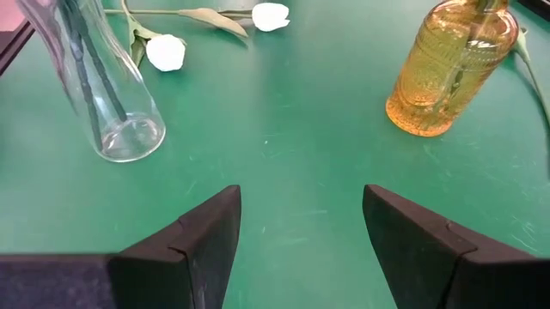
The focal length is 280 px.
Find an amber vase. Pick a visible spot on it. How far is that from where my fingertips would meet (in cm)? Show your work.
Where the fingertips would meet: at (303, 202), depth ≈ 10.9 cm
Amber vase: at (451, 69), depth ≈ 20.6 cm
Ahead = object depth - fingertip depth = 20.6 - 10.9 = 9.7 cm
Right of the fingertips ≈ 11.9 cm
Down from the fingertips ≈ -8.1 cm
Straight-line distance = √(ahead² + right² + down²) = √(9.7² + 11.9² + (-8.1)²) = 17.4 cm
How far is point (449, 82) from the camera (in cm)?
21.3
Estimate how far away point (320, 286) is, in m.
0.177
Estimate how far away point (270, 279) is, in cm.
17.8
